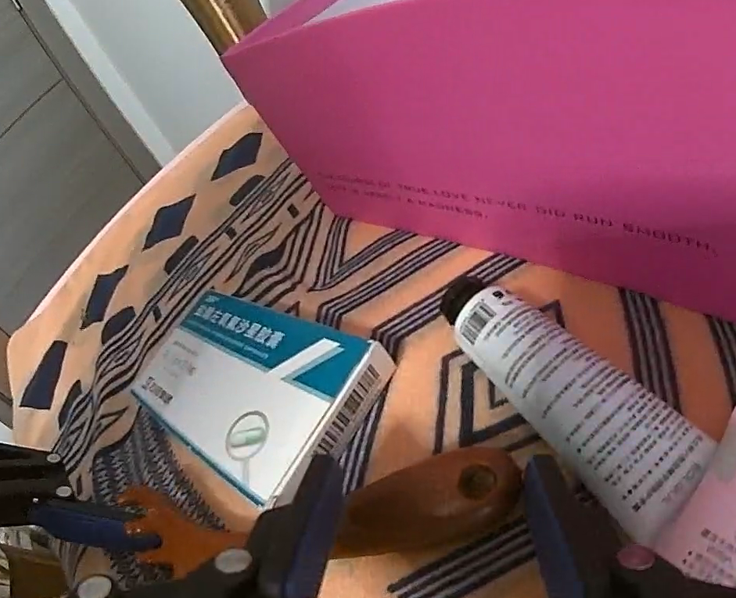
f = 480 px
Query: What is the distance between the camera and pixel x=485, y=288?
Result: Estimated at 14.6 centimeters.
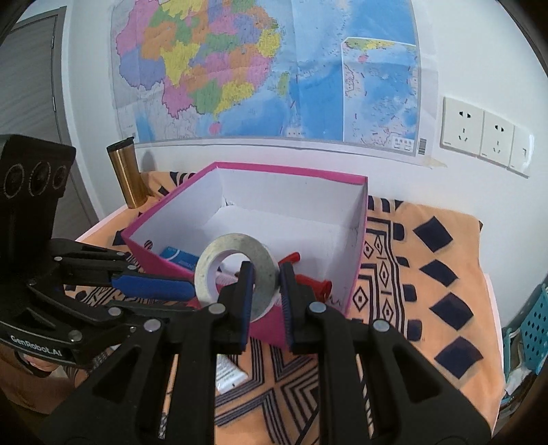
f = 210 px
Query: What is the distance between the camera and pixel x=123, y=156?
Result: Estimated at 45.6 centimeters.
